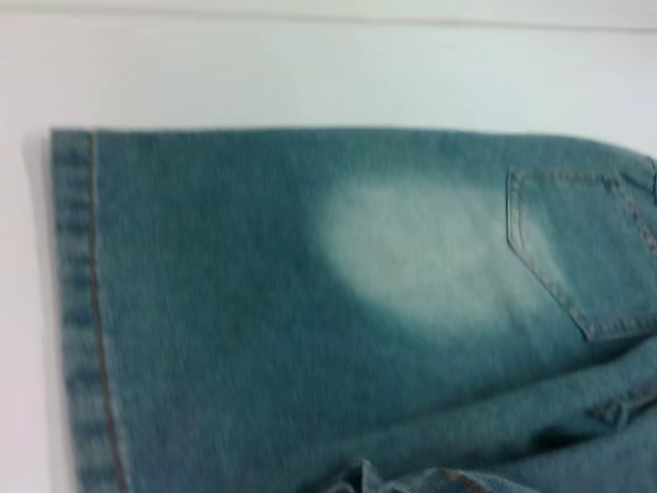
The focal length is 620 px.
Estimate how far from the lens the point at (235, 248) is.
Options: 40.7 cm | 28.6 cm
28.6 cm
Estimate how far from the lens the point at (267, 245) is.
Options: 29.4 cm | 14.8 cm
29.4 cm
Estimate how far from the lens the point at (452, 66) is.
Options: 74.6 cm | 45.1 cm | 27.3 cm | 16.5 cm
45.1 cm
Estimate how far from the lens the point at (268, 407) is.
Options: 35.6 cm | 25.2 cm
25.2 cm
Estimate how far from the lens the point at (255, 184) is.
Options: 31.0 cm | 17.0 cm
31.0 cm
